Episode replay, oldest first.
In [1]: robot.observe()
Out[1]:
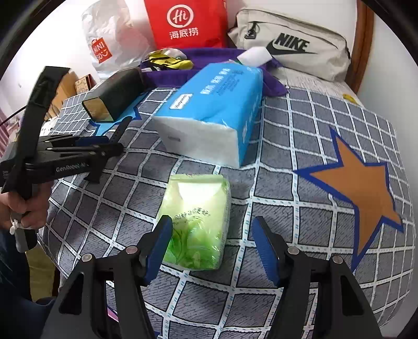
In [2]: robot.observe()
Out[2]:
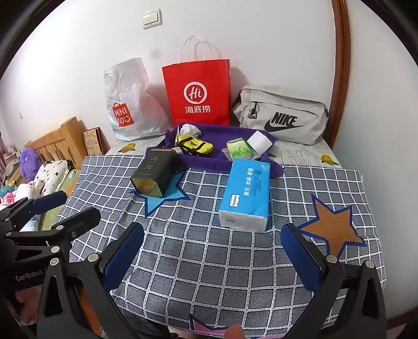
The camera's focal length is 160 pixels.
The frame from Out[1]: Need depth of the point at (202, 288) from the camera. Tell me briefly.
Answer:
About 10.2 cm.
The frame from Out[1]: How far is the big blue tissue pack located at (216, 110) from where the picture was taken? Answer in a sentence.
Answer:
It's about 13.3 cm away.
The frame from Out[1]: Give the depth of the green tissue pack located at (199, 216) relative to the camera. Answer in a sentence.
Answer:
That's 11.6 cm.
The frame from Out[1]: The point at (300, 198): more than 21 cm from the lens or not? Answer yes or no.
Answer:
no
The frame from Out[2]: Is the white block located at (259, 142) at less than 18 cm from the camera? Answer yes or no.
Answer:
no
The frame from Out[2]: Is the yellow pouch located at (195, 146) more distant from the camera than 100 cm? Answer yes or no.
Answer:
no
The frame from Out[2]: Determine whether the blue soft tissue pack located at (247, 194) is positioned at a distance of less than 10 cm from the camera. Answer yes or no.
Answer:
no
